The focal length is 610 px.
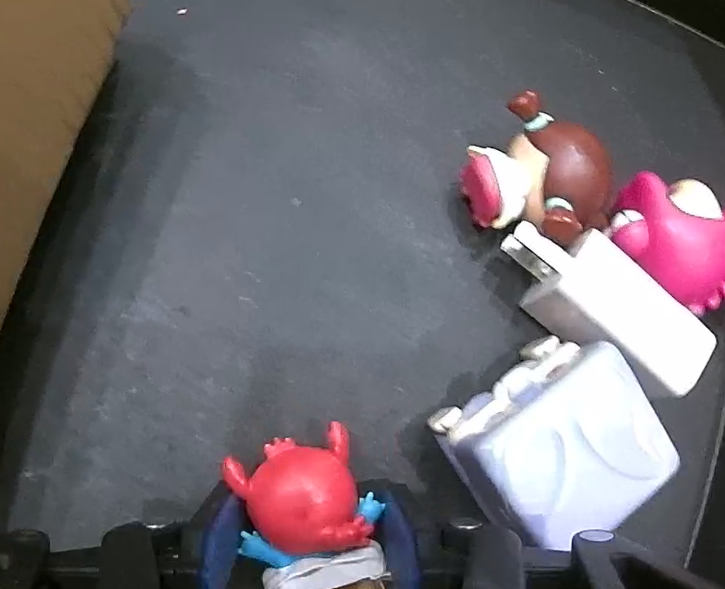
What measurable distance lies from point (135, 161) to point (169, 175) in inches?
0.51

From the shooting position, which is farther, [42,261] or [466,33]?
[466,33]

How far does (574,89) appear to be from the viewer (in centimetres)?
19.9

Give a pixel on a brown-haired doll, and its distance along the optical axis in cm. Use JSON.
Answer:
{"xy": [549, 171], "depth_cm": 16.1}

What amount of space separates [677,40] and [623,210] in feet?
0.352

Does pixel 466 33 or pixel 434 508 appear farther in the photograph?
pixel 466 33

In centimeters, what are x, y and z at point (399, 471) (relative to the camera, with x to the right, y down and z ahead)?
(1.1, 5.0, 16.7)

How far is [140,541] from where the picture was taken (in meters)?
0.084

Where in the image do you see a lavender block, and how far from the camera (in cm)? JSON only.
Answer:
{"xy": [566, 449], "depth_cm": 13.0}

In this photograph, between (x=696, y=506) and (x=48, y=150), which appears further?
(x=696, y=506)

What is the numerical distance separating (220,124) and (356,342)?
0.081m

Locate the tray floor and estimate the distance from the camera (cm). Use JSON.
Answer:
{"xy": [337, 98], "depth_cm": 19.0}

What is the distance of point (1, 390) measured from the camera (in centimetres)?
16.1

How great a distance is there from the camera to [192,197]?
0.179 metres

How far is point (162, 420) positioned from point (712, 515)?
0.179m

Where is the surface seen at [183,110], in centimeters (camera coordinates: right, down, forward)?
(-5.7, -6.1, 18.5)

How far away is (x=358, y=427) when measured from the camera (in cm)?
16.9

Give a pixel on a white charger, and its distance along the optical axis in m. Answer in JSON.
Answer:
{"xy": [615, 302], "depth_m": 0.145}

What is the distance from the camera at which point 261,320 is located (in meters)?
0.173

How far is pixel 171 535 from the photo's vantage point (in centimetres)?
9.5

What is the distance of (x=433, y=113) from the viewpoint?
19.2 cm
